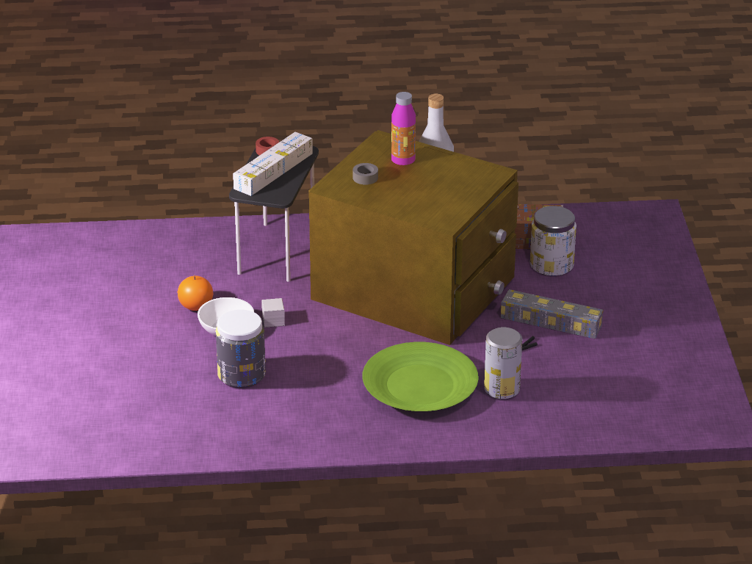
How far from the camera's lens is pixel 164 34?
23.078 ft

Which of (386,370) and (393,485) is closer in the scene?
(386,370)

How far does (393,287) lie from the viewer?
13.844ft

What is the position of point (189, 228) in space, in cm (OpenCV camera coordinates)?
(-38.4, -11.1, 455.8)

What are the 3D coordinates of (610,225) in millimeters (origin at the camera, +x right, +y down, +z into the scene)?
(483, -116, 4568)

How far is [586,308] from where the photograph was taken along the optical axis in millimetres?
4255

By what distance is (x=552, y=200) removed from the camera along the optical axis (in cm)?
622.3

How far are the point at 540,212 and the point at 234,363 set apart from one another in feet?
2.379

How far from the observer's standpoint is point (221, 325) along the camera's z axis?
4.062 m

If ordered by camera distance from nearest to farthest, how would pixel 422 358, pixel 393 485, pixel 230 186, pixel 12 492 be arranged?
pixel 12 492
pixel 422 358
pixel 393 485
pixel 230 186

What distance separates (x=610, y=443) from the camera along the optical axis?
3975mm

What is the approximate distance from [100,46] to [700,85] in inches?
73.65

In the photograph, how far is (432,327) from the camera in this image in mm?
4220

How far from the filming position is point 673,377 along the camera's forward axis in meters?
4.139

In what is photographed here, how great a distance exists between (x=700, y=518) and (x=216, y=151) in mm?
2032

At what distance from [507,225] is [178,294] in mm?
650

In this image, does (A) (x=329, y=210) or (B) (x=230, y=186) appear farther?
(B) (x=230, y=186)
